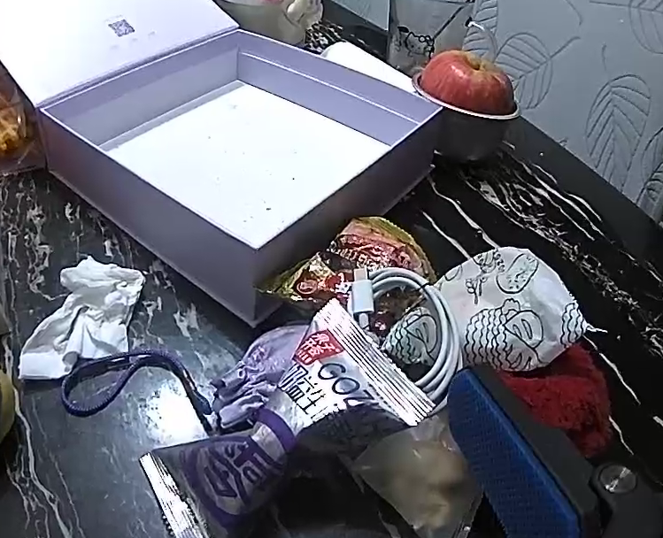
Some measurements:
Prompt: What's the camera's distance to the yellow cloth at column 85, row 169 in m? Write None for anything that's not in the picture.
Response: None

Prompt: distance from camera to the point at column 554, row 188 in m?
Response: 0.449 m

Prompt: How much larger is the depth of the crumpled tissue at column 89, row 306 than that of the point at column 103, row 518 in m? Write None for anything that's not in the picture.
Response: 0.065 m

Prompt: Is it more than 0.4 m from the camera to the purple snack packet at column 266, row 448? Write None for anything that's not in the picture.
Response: no

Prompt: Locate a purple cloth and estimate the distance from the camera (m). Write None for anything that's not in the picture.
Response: column 258, row 368, 0.255 m

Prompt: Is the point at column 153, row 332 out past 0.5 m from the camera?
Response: no

